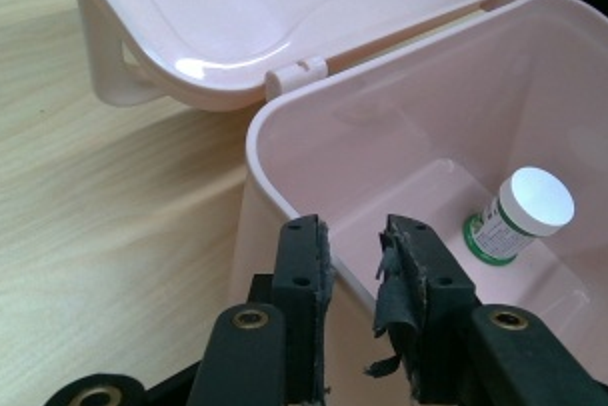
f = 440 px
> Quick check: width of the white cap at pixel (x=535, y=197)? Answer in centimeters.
3.8
